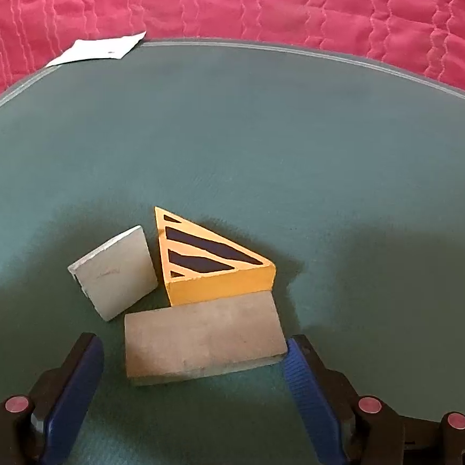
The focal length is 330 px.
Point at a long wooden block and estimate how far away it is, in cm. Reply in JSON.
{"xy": [204, 343], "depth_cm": 11.7}
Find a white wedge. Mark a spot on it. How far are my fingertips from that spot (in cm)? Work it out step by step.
Where the fingertips would meet: at (194, 342), depth ≈ 12.9 cm
White wedge: at (116, 272), depth ≈ 12.4 cm
Ahead = object depth − fingertip depth = 12.4 − 12.9 = -0.5 cm
Right of the fingertips ≈ -3.0 cm
Down from the fingertips ≈ -2.9 cm
Straight-line distance = √(ahead² + right² + down²) = √((-0.5)² + (-3.0)² + (-2.9)²) = 4.2 cm
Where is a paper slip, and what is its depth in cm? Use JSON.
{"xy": [100, 48], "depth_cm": 43.6}
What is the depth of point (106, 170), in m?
0.217
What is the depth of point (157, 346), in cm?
11.8
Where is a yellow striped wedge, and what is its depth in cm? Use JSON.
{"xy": [212, 267], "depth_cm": 11.8}
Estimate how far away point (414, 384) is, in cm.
10.6
